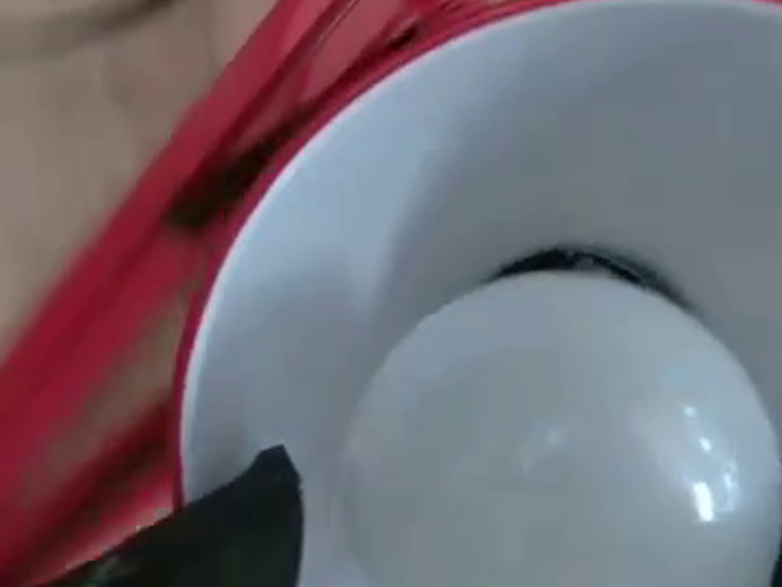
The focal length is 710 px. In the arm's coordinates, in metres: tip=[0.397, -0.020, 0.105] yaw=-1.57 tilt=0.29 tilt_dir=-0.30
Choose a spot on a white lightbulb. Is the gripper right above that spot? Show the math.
White lightbulb: pixel (563, 491)
Going straight down, the gripper lands at: (530, 483)
Offset right in the image: about -0.001 m
Offset up in the image: about 0.005 m
Image right, in the arm's axes = (cos(yaw), sin(yaw)) = (cos(-1.57), sin(-1.57)) = (0.001, -1.000)
Image up, in the arm's axes = (-sin(yaw), cos(yaw)) = (1.000, 0.001)
Move = offset right * image right + offset up * image up = -0.001 * (0.001, -1.000) + 0.005 * (1.000, 0.001) = (0.005, 0.001) m
New position = tip + move = (0.397, -0.020) + (0.005, 0.001) = (0.402, -0.019) m
Distance to move = sqrt(0.005^2 + 0.001^2) = 0.005 m
Lined up (within 0.02 m)? 0.005 < 0.02, so yes
